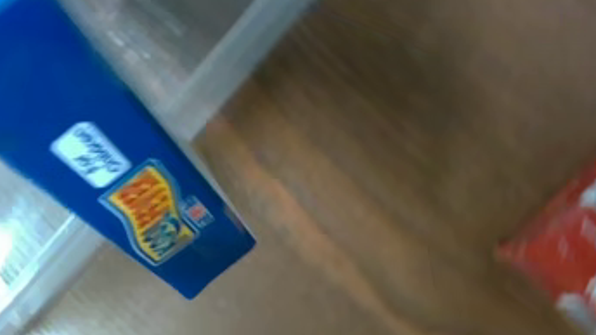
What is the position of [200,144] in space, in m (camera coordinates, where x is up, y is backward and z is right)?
(0.012, -0.296, -0.053)

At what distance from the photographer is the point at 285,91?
0.30 meters

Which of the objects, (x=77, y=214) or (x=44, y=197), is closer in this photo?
(x=77, y=214)

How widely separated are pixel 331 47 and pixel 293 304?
0.442 ft

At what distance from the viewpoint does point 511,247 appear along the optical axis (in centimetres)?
28.4

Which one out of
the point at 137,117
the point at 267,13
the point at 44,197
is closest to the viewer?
the point at 137,117

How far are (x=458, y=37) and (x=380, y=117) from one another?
5.7 cm

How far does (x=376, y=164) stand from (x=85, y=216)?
0.21 meters

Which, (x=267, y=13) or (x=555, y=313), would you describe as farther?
(x=555, y=313)

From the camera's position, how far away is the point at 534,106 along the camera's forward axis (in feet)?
1.01

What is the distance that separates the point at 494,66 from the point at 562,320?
0.13 m

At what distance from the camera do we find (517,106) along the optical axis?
0.31m

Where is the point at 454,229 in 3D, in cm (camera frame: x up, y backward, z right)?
(-3.2, -30.0, 7.7)

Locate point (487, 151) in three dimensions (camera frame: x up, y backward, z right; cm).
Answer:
(0.7, -30.5, 9.3)

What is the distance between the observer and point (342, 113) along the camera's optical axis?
0.30m

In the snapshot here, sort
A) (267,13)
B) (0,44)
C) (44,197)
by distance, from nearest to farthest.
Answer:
(0,44), (267,13), (44,197)

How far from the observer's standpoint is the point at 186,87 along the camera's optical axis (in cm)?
20.7

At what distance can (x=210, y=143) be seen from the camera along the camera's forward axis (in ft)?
0.97

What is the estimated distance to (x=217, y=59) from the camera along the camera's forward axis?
211mm

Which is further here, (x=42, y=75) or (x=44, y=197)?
(x=44, y=197)

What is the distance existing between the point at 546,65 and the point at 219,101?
16.6cm

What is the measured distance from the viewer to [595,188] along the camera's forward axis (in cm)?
27.0

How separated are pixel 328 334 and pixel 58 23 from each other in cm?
23.9
